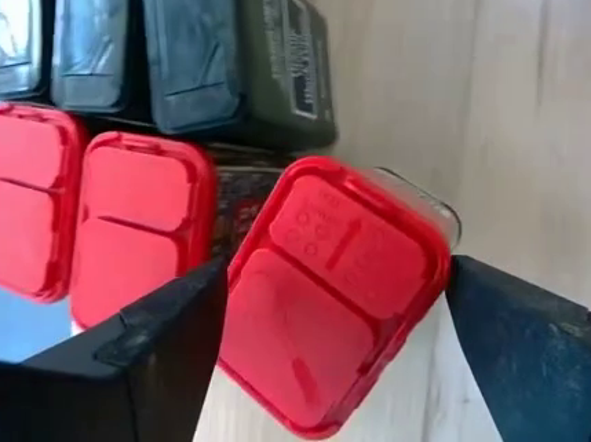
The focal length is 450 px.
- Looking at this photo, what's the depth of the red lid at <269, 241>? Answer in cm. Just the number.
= 10.4
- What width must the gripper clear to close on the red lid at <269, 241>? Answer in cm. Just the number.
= 4.3
